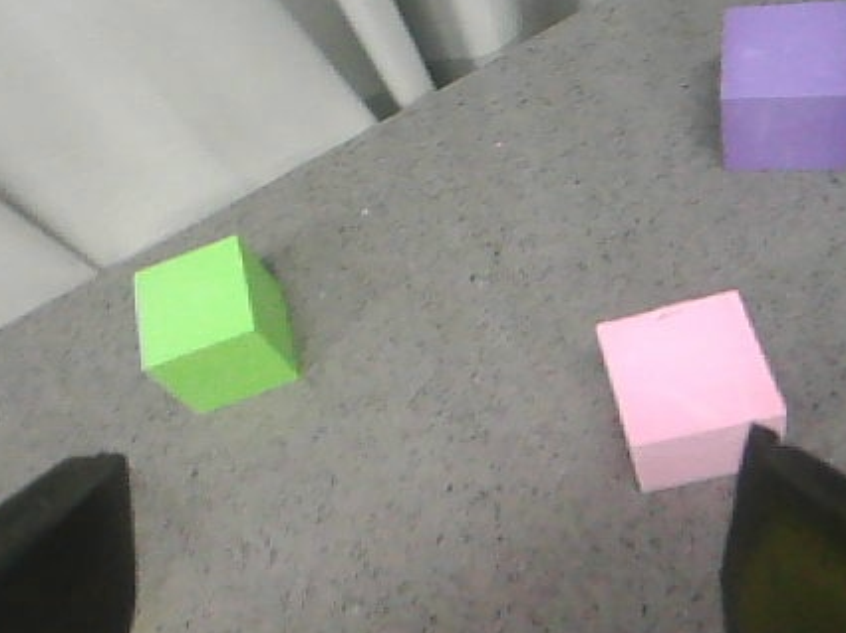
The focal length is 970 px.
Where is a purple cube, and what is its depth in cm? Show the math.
Position in the image: (789, 72)
Edge pixels: (789, 4), (789, 167)
Apparent size = 167 − 4 = 163 px
Actual size ≈ 7.9 cm
Distance = focal length × actual size / apparent size = 970 × 7.9 / 163 = 47.0 cm
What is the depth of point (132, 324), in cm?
57.3
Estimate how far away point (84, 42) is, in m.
0.48
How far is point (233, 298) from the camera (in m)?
0.48
